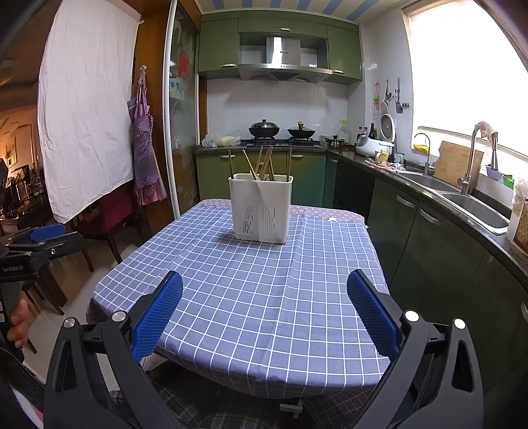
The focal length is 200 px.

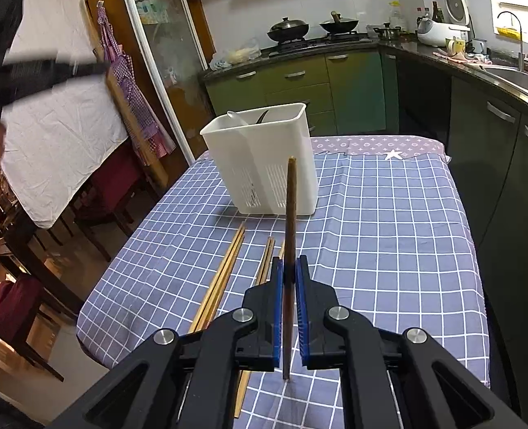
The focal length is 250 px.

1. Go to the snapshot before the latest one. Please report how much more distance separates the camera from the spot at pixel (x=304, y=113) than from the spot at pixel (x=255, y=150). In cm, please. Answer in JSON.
{"result_cm": 33.2}
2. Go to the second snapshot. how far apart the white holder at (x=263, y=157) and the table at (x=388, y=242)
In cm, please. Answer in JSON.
{"result_cm": 20.2}
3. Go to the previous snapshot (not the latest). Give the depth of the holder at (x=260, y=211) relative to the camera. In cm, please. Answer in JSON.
{"result_cm": 47.3}
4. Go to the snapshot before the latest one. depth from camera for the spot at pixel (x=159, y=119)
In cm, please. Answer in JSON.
{"result_cm": 119.3}
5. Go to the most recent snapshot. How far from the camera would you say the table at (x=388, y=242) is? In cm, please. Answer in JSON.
{"result_cm": 29.9}
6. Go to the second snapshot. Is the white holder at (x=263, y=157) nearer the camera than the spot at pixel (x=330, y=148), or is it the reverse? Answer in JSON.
{"result": "white holder at (x=263, y=157)"}
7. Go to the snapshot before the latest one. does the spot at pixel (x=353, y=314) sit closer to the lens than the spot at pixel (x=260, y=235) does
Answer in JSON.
{"result": true}
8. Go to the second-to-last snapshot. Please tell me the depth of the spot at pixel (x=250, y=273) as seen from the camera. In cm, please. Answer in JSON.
{"result_cm": 40.1}
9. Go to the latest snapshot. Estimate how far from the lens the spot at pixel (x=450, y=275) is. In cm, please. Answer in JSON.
{"result_cm": 23.2}
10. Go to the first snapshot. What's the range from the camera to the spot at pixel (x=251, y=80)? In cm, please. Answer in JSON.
{"result_cm": 198.8}
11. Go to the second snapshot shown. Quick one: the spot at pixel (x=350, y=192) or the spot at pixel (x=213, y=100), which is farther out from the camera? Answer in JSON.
{"result": "spot at pixel (x=213, y=100)"}
